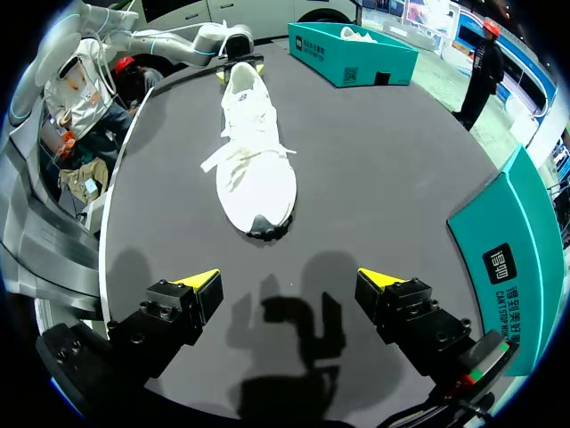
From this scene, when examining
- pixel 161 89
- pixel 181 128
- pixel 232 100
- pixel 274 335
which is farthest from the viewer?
pixel 161 89

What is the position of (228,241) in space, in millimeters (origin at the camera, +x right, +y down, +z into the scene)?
(-81, 48, 241)

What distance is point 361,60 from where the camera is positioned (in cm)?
34.3

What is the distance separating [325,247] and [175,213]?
0.769 feet

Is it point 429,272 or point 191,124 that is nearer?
point 429,272

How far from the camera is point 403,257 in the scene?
213 millimetres

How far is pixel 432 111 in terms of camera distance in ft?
1.22

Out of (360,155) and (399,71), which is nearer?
(360,155)

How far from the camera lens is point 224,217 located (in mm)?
258

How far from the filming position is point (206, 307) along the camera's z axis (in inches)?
3.39

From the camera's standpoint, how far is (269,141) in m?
0.22

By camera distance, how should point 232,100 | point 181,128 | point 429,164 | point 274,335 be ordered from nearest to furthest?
point 274,335 → point 232,100 → point 429,164 → point 181,128

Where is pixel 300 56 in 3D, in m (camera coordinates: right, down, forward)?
(0.040, -0.516, 0.507)

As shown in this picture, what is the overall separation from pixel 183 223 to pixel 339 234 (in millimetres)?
227

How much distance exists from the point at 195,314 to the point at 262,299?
5.64 inches

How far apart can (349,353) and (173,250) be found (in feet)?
0.91

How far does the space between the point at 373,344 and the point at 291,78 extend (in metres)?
0.61

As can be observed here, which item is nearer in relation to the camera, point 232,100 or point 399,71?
point 232,100

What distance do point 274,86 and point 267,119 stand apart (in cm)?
28.4

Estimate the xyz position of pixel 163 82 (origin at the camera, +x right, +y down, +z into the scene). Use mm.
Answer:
(-606, -592, 615)

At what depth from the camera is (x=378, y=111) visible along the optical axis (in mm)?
361

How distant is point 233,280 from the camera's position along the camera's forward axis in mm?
216

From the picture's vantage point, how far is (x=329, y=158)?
296 mm
